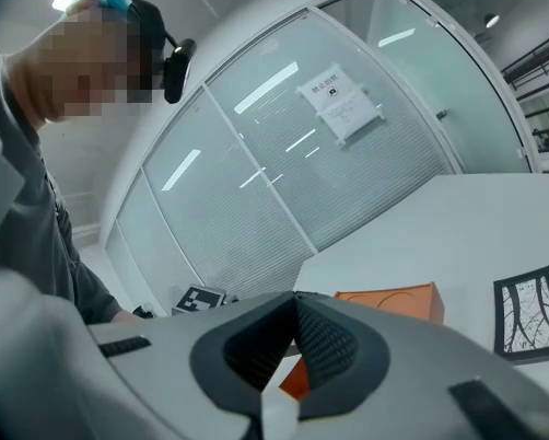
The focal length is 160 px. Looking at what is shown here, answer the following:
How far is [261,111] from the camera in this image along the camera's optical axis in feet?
3.319

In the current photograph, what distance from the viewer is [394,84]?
693mm

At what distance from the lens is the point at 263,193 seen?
1.119 m

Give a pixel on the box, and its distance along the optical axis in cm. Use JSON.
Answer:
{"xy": [392, 302], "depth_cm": 25.6}

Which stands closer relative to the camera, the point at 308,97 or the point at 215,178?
the point at 308,97

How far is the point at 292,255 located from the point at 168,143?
1480 millimetres

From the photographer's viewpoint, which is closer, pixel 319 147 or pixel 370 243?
pixel 370 243

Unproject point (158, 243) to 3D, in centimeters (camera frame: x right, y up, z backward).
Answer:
(-126.5, -26.5, -162.2)

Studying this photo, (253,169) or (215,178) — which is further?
(215,178)

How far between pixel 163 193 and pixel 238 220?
0.882m

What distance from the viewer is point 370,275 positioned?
494 millimetres

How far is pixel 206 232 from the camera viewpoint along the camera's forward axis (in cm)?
135.0

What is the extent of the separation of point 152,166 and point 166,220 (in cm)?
57.3

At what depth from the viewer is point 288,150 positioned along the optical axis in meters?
1.013

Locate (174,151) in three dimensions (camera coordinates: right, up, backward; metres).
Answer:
(-0.919, 0.602, -1.324)

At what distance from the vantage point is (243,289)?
4.405ft

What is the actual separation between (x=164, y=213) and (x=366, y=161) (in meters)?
1.782

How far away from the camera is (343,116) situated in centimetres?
84.5
